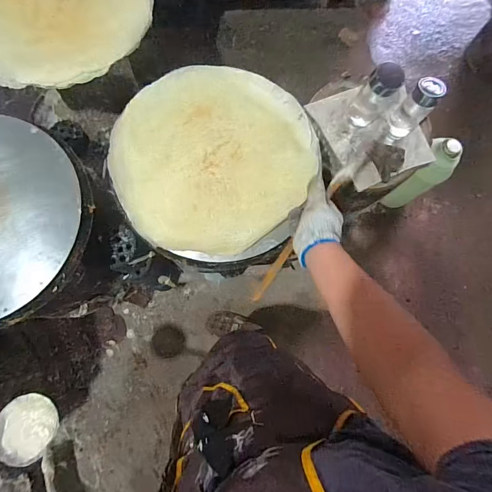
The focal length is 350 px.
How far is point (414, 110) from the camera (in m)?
0.93
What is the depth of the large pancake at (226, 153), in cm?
66.4
